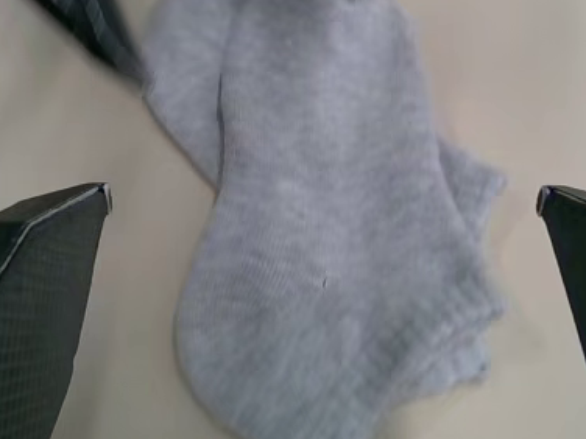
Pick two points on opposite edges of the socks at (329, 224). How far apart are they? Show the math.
Actual size ≈ 9.3 cm
Edge pixels: (200, 240), (490, 205)
Apparent size = √((490 − 200)² + (240 − 205)²) = 292 px
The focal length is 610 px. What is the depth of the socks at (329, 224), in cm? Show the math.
Depth = focal length × actual size ÷ apparent size = 610 × 9.3 ÷ 292 = 19.4 cm
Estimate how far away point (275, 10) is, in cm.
24.2
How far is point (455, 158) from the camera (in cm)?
20.1
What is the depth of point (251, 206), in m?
0.201
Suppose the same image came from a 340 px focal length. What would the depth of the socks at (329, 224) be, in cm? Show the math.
Depth = focal length × actual size ÷ apparent size = 340 × 9.3 ÷ 292 = 10.8 cm
